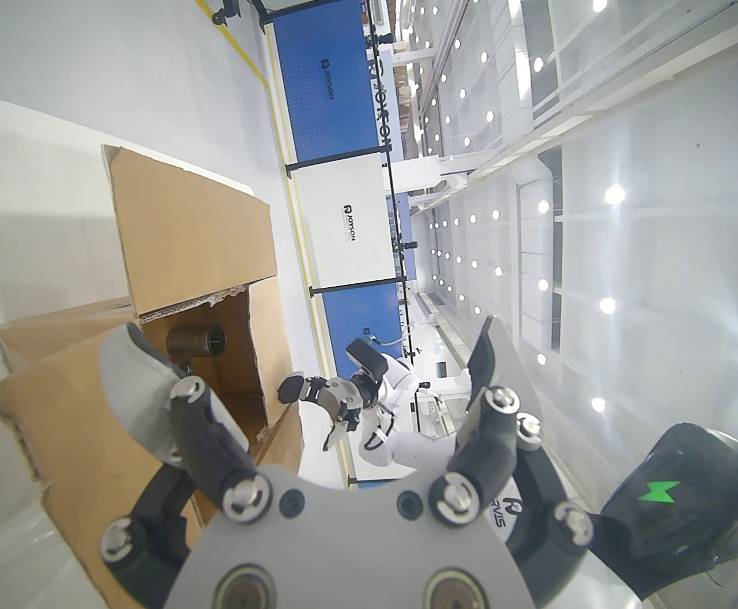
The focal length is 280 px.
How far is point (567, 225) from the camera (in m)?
4.211
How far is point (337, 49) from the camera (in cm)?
265.6
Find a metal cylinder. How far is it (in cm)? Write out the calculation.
Position in the image: (185, 341)
Edges: (195, 325), (196, 357)
Apparent size = √((196 − 195)² + (357 − 325)²) = 32 px
Physical size ≈ 4.8 cm
Distance from the camera = focal length × physical size ÷ apparent size = 280 × 4.8 ÷ 32 = 42.0 cm
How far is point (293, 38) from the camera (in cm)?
267.4
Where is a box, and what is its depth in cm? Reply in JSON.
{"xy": [196, 240], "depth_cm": 26.1}
